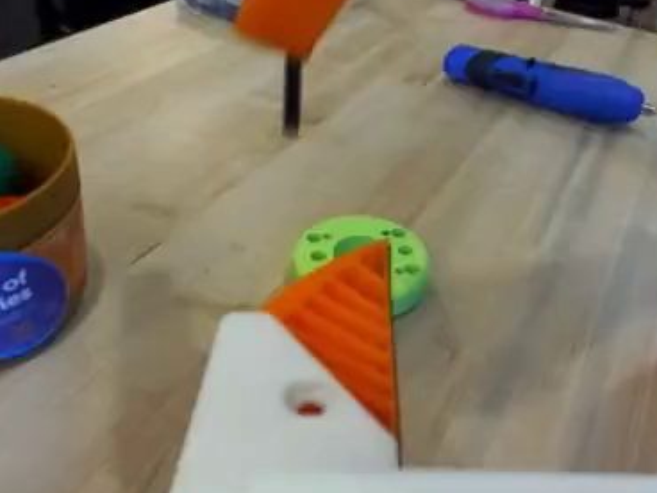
* **lens-to-pixel (152,463) distance (mm):** 316
* **lens-to-pixel (598,65) distance (mm):** 763
* **lens-to-pixel (613,443) distance (mm):** 332
* **lens-to-pixel (368,99) distance (mm):** 644
* **lens-to-pixel (120,261) distance (mm):** 432
* **lens-to-pixel (368,467) distance (mm):** 95
* **pixel (432,234) range from camera (mm):** 470
* **pixel (432,234) to pixel (368,99) dist (mm):** 225
